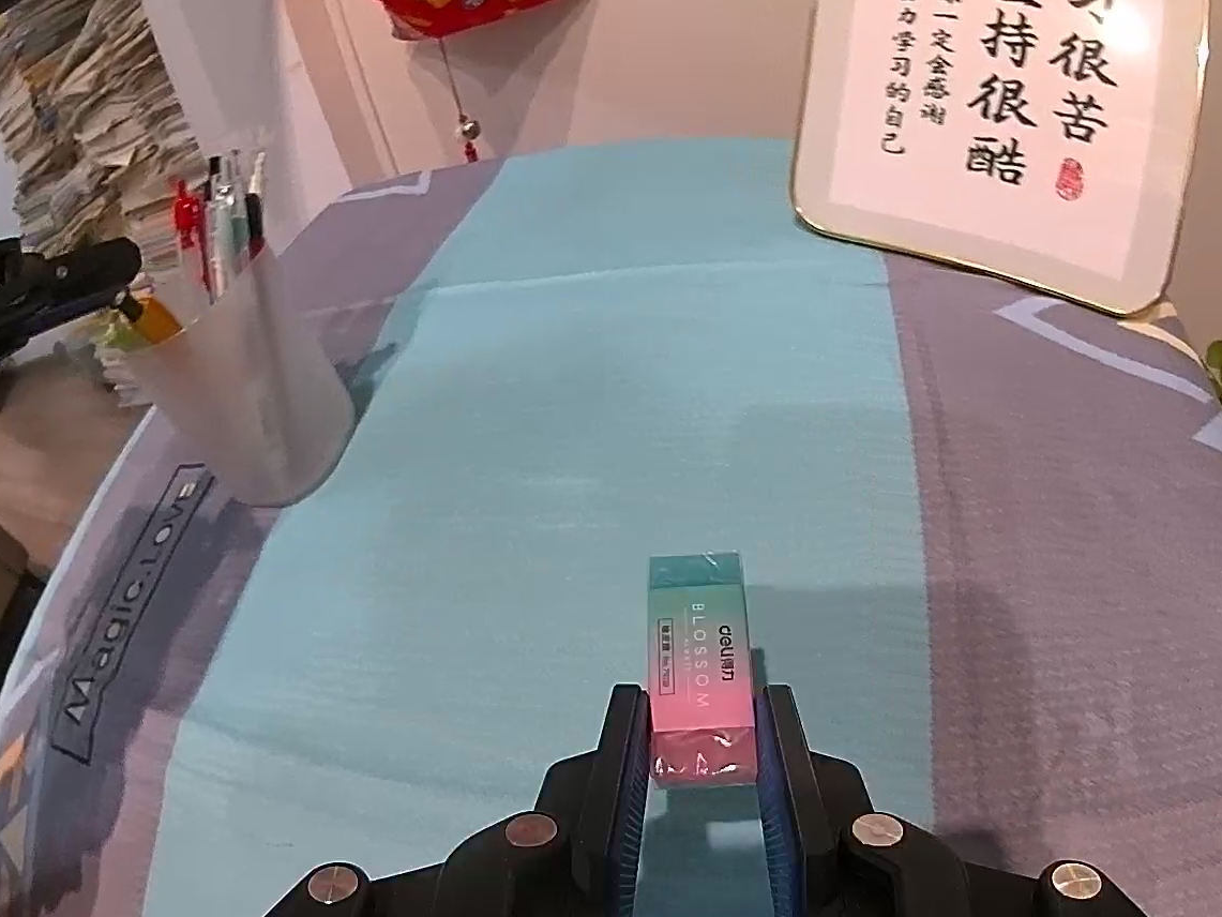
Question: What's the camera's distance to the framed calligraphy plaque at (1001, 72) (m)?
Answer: Somewhere near 0.23 m.

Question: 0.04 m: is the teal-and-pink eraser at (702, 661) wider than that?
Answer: No.

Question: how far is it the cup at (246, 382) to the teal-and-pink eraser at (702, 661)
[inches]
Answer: Best guess: 8 in.

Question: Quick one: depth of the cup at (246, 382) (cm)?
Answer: Somewhere near 20 cm.

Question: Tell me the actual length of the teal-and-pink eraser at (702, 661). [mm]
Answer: I make the teal-and-pink eraser at (702, 661) about 47 mm.

